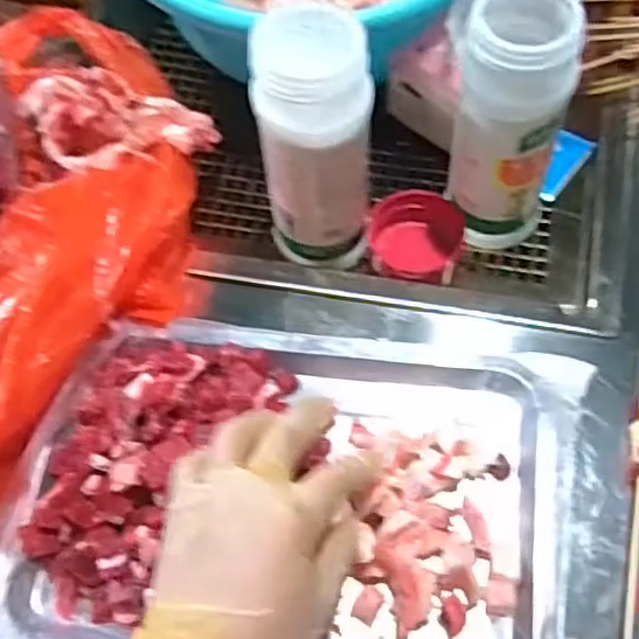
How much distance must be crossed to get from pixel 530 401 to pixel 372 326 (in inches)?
4.54

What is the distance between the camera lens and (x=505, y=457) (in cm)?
41.0

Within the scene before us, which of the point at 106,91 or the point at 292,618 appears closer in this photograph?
the point at 292,618

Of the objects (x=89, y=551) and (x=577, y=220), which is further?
(x=577, y=220)

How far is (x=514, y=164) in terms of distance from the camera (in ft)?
1.437

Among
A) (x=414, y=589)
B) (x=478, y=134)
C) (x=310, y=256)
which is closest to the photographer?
(x=414, y=589)

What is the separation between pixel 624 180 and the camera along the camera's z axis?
1.689 ft

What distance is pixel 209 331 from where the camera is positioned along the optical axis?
0.461 m

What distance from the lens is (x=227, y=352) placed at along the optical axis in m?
0.435

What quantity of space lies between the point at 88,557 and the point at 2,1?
466 mm

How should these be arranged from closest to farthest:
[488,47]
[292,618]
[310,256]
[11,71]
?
[292,618] → [488,47] → [310,256] → [11,71]

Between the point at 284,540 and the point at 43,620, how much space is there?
0.584 ft

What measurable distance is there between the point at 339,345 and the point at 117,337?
0.446 feet

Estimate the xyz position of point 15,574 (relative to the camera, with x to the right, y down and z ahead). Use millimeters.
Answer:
(-167, 142, 386)

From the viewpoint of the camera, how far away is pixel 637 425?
1.343 feet

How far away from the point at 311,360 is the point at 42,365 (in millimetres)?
153

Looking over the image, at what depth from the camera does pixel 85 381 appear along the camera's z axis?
0.438 m

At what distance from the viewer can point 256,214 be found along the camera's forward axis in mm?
546

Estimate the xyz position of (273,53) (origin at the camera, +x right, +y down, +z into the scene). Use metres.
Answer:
(-0.021, -0.131, 0.391)

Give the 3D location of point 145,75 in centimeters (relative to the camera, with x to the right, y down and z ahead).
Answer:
(-12.1, -16.8, 55.2)

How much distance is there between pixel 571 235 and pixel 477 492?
0.207m

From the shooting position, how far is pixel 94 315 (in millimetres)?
428

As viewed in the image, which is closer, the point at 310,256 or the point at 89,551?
the point at 89,551
